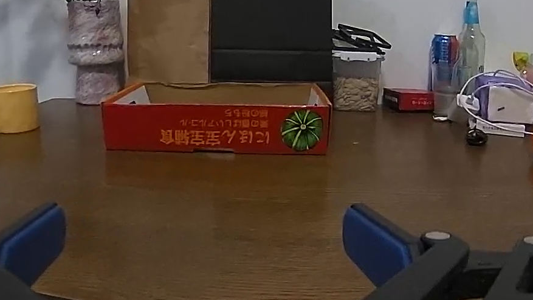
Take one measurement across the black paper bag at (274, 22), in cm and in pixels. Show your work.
Actual span ≈ 25.3 cm
Edge pixels: (210, 22), (332, 22)
Span in pixels = 332 − 210 = 122 px
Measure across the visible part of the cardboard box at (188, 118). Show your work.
Actual span ≈ 32.5 cm
Edge pixels: (102, 118), (329, 119)
Span in pixels = √((329 − 102)² + (119 − 118)²) = 227 px
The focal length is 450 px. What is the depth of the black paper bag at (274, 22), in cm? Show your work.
Depth = focal length × actual span ÷ span in pixels = 450 × 25.3 ÷ 122 = 93.3 cm
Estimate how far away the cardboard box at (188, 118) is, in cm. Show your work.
Depth = focal length × actual span ÷ span in pixels = 450 × 32.5 ÷ 227 = 64.4 cm
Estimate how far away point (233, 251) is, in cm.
36.8
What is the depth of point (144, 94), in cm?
85.4
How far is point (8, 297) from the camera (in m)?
0.07
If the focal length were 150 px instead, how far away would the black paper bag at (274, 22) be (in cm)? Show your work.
Depth = focal length × actual span ÷ span in pixels = 150 × 25.3 ÷ 122 = 31.1 cm
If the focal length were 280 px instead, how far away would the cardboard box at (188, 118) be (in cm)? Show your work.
Depth = focal length × actual span ÷ span in pixels = 280 × 32.5 ÷ 227 = 40.1 cm
